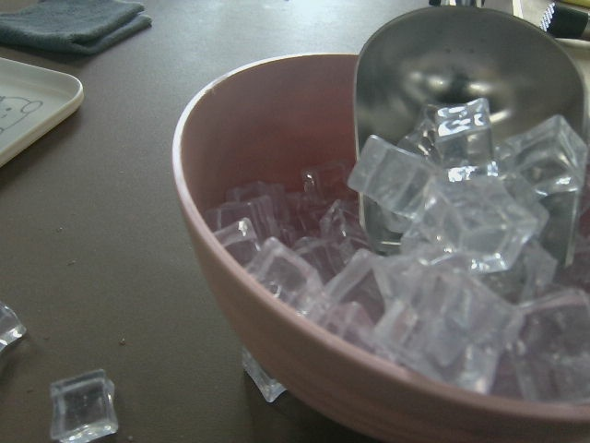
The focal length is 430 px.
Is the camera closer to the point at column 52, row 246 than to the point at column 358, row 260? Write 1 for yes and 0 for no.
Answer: 0
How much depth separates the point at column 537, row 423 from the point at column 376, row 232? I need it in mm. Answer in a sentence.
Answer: The gap is 83 mm.
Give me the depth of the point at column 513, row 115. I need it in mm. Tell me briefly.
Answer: 203 mm, roughly.
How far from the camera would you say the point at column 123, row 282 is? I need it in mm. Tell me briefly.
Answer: Somewhere near 239 mm.
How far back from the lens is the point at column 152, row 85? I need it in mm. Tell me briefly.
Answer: Maybe 380 mm.
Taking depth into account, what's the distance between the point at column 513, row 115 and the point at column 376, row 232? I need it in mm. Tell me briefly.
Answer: Around 93 mm, point to point.
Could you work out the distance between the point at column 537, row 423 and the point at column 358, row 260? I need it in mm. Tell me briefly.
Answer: approx 65 mm
